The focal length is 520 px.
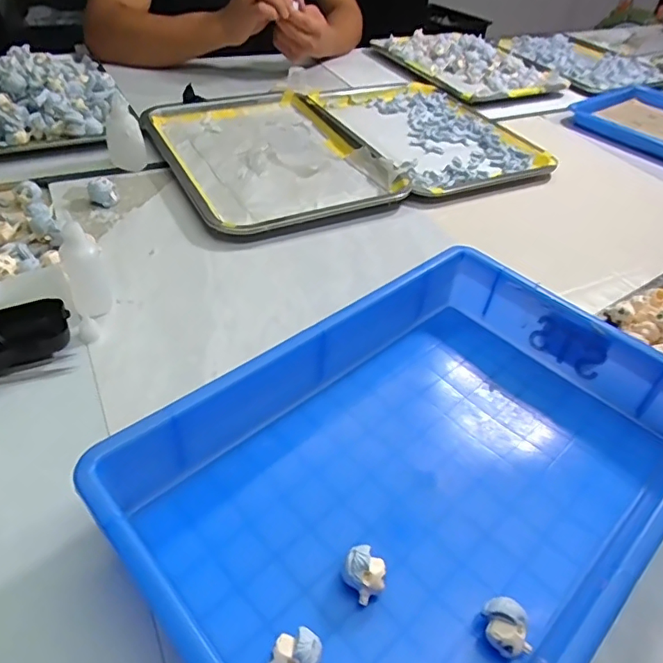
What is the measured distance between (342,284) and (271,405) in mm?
183

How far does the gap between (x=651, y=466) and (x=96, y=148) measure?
0.691 m

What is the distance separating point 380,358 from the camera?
0.444 m

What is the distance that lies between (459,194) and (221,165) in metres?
0.308

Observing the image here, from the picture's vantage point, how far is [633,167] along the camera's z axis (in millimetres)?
790

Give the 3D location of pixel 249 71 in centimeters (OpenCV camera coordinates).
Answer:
(-14.5, -46.0, 91.9)

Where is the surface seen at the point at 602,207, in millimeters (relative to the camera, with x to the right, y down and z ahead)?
(380, -174, 728)

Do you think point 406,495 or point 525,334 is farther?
point 525,334

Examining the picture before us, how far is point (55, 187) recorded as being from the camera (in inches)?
24.25

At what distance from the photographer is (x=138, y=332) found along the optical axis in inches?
17.76

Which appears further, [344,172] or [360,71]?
[360,71]

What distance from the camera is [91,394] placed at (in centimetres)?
39.5

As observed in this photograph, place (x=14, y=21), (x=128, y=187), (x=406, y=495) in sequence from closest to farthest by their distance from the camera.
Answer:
(x=406, y=495), (x=128, y=187), (x=14, y=21)

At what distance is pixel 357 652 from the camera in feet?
0.923

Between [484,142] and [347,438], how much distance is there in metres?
0.575

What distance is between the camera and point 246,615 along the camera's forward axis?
0.953 feet

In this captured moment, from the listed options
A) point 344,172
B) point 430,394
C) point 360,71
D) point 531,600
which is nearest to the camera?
point 531,600

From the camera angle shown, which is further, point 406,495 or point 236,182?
point 236,182

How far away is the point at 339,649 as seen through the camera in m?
0.281

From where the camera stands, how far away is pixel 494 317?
47.5 centimetres

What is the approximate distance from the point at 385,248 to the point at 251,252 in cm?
15.0

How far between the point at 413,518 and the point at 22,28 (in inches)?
93.09

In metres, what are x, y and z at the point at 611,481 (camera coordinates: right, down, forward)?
(0.198, 0.106, 0.368)
